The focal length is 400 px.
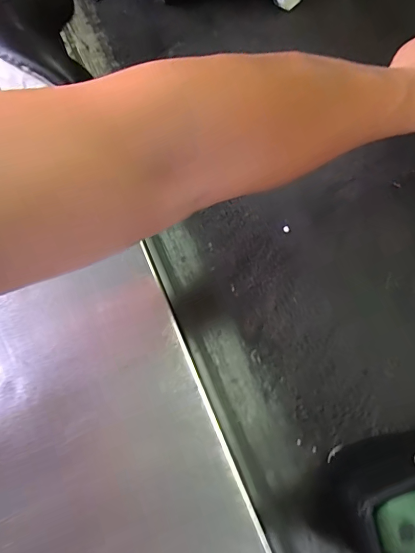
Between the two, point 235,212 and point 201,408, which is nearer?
point 201,408

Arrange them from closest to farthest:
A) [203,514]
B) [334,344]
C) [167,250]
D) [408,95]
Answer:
[203,514] < [408,95] < [334,344] < [167,250]

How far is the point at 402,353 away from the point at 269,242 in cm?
15.1

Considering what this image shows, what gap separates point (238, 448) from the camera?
0.991 ft

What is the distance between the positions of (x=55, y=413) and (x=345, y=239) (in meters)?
0.296

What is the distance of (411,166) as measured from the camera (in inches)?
16.49

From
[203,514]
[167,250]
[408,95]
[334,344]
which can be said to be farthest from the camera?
[167,250]

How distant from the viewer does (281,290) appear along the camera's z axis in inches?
14.37

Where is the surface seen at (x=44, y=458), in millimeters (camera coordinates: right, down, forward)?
(-113, 128, 273)

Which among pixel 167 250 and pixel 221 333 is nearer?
pixel 221 333

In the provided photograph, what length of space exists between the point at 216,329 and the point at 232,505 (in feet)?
0.448

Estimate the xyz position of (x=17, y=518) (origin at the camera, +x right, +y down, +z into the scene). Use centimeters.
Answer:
(-12.5, 16.0, 25.6)

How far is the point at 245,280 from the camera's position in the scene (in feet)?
1.210

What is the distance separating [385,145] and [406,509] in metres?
0.355

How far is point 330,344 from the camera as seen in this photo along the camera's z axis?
0.341m

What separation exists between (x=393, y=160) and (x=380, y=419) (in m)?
0.263

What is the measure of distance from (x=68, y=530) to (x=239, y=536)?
112 mm

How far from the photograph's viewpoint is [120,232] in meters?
0.218

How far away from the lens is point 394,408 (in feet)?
1.035

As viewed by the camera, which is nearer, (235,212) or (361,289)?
(361,289)

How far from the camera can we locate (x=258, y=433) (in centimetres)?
30.9

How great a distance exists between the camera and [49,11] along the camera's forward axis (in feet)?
1.393

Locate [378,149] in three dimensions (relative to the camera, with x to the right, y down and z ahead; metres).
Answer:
(0.180, -0.132, 0.421)
